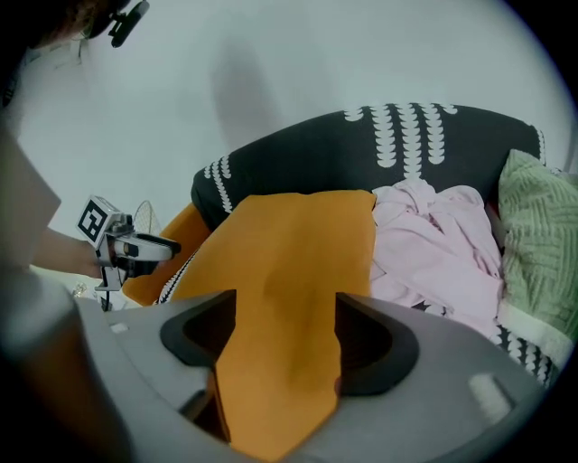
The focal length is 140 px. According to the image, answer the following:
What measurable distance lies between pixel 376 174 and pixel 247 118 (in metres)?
0.494

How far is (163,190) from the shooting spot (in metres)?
0.844

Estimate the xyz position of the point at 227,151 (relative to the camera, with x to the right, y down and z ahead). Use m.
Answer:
(-0.277, -0.357, 0.551)

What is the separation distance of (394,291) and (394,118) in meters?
0.437

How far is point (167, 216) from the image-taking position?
100.8cm

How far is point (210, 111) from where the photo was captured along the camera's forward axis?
422 millimetres

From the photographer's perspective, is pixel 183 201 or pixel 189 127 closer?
pixel 189 127

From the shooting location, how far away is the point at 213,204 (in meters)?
0.652

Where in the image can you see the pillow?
(290, 253)

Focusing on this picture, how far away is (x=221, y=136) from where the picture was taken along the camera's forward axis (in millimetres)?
498

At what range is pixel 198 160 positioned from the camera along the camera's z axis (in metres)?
0.612

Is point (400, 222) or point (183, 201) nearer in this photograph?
point (400, 222)

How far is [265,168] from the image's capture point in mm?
471

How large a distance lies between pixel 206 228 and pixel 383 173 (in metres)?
0.868

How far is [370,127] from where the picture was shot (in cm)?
29.1

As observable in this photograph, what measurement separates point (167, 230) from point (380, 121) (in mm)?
982

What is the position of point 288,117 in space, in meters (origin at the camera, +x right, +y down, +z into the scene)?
(0.005, -0.387, 0.395)
